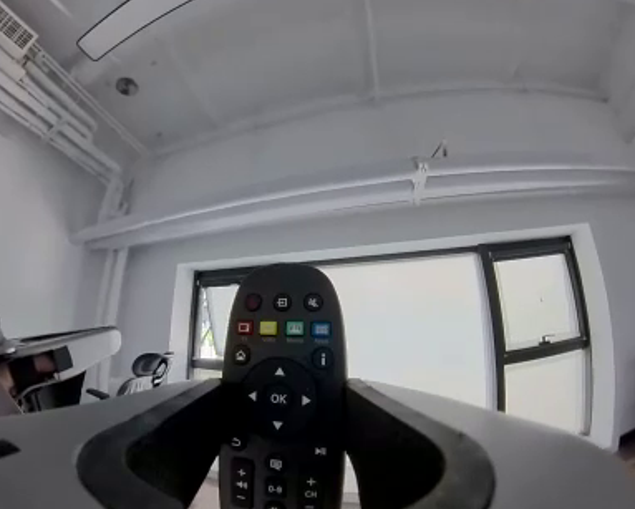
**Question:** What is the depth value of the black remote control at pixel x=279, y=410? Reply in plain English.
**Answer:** 0.3 feet.

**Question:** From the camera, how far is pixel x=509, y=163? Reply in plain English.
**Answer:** Roughly 4.1 feet from the viewpoint.

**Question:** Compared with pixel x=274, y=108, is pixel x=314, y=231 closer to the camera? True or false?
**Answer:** true

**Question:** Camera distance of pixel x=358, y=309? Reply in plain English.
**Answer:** The depth is 6.5 feet.

